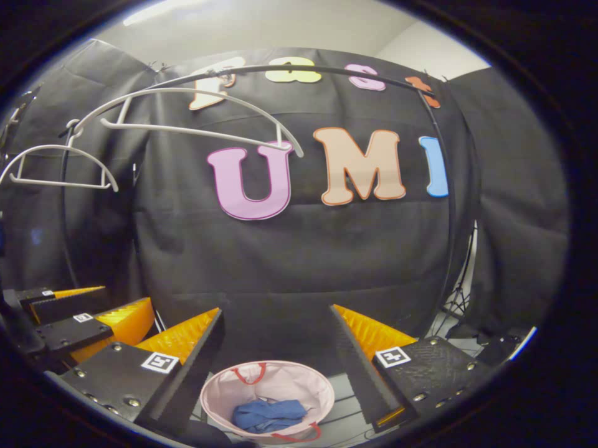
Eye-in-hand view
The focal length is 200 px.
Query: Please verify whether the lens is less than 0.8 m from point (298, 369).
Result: Yes
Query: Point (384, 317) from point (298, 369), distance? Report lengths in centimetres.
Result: 45.0 cm
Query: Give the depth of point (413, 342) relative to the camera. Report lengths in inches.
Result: 2.9 in
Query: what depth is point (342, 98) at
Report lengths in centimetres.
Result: 64.2 cm
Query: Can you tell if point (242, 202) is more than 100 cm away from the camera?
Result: No
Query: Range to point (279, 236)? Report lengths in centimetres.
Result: 64.7 cm
